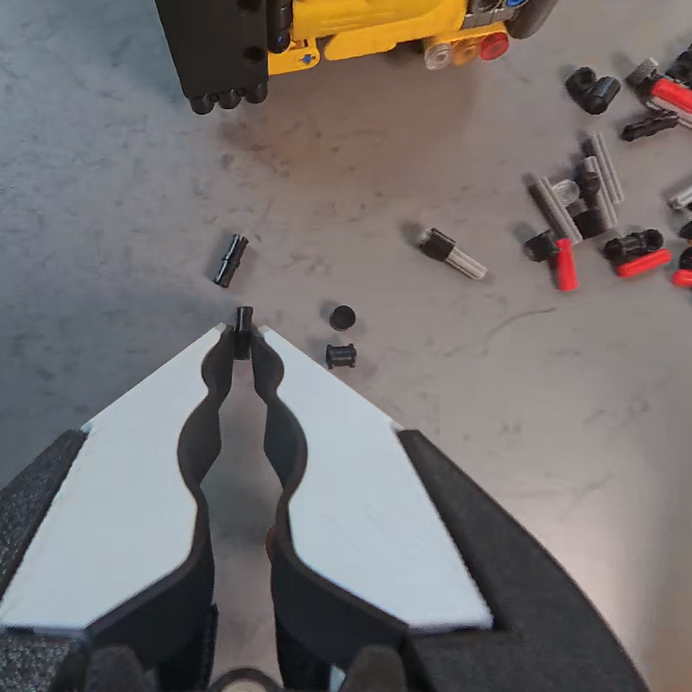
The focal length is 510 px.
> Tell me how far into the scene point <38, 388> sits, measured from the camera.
13.5 centimeters
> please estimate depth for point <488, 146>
18.1 centimeters
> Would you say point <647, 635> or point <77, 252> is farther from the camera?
point <647, 635>
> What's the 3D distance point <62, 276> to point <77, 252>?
0.9 centimeters
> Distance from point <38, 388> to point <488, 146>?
16.1 centimeters
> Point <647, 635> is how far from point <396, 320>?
12.4 centimeters
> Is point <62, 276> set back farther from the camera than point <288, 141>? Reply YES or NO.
NO
